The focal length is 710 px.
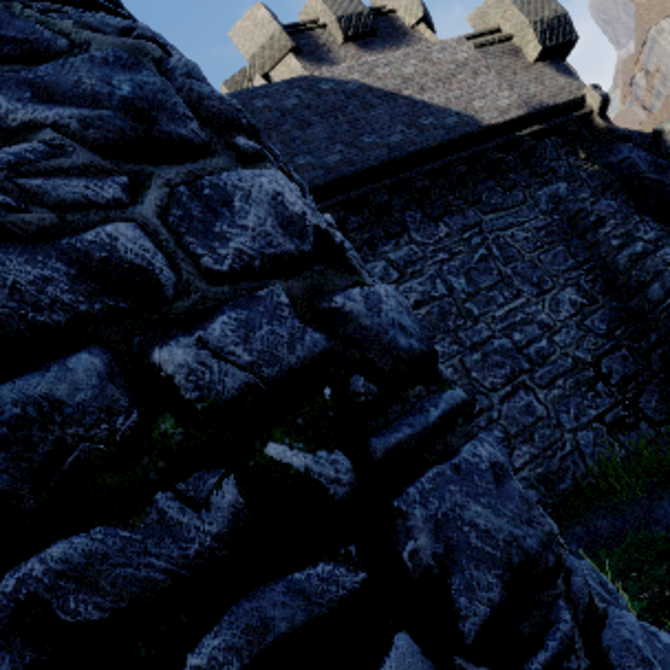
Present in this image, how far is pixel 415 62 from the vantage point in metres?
14.7

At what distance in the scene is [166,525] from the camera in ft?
5.29

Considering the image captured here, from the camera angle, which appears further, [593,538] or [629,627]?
[593,538]

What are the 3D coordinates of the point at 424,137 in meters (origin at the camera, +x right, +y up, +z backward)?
(1.77, 3.90, -13.61)

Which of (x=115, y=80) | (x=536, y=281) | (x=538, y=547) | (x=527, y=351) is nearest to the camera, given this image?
(x=538, y=547)

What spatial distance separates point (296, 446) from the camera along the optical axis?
1859mm

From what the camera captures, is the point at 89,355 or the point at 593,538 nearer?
the point at 89,355

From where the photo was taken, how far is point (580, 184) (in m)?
14.8

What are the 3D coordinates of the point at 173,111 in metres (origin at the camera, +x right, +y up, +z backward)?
(-0.56, 0.79, -2.45)

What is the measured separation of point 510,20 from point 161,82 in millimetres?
15521

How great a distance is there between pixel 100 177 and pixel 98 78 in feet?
1.57

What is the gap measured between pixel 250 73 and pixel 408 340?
21091 millimetres

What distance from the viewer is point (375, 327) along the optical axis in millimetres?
2273

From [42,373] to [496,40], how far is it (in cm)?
1620

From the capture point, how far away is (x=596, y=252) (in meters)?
13.7

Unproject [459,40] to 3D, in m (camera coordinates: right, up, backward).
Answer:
(2.81, 6.63, -15.44)

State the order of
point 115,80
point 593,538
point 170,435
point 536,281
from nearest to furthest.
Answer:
point 170,435 → point 115,80 → point 593,538 → point 536,281

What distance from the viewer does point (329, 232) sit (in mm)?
2596

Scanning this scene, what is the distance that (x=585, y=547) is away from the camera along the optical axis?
391 inches

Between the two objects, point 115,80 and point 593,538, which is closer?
point 115,80

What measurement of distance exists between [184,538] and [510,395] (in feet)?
35.0

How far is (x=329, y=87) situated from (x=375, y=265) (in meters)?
3.95

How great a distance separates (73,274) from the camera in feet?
5.90
